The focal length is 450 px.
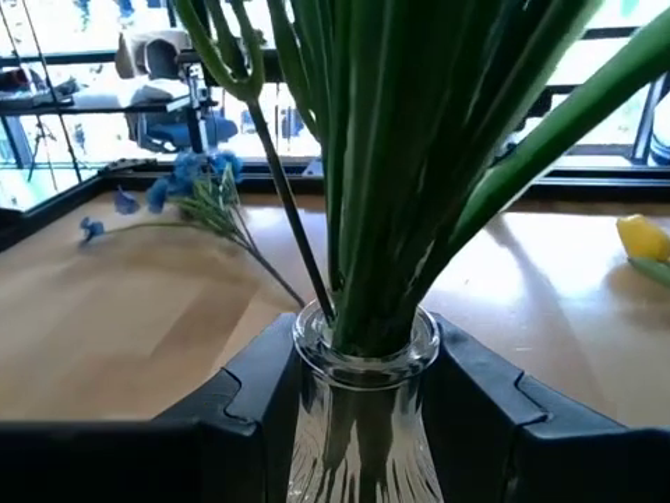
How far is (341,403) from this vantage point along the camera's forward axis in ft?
0.285

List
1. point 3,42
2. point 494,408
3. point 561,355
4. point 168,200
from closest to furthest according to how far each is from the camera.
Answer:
point 494,408 → point 561,355 → point 168,200 → point 3,42

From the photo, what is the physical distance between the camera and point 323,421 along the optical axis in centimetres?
9.2

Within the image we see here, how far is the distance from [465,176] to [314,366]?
45mm

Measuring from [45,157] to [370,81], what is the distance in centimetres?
359.9

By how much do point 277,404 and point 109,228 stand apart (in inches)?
18.99

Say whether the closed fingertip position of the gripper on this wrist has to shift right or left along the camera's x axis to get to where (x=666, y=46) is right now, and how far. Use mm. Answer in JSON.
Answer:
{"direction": "right", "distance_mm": 33}

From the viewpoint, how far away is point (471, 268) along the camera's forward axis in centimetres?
39.1

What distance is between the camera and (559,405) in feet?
0.210

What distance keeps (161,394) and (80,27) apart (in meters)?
3.225

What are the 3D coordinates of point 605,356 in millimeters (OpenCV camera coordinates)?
(170, 67, 288)

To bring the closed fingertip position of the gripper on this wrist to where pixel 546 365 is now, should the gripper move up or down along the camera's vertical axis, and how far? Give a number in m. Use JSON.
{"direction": "down", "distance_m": 0.050}

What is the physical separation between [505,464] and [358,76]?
0.056m

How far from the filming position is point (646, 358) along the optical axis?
286mm

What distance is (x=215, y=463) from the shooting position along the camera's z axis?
1.64 inches

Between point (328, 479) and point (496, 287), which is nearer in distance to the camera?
point (328, 479)

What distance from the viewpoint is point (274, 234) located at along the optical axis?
0.463 meters

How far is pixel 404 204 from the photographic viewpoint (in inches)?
2.73

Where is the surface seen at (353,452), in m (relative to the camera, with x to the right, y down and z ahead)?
(0.004, 0.041, 0.091)

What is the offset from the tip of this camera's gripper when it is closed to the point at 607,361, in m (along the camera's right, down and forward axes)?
(0.163, 0.048, 0.174)

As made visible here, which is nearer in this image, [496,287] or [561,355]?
[561,355]

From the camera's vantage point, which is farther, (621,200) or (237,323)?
(621,200)

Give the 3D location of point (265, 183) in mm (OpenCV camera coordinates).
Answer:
(-88, -85, 570)

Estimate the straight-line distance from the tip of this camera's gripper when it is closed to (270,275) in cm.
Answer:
28.7

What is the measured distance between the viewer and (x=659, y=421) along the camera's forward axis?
9.55 inches

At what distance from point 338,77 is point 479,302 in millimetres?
308

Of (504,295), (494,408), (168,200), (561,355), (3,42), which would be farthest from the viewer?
(3,42)
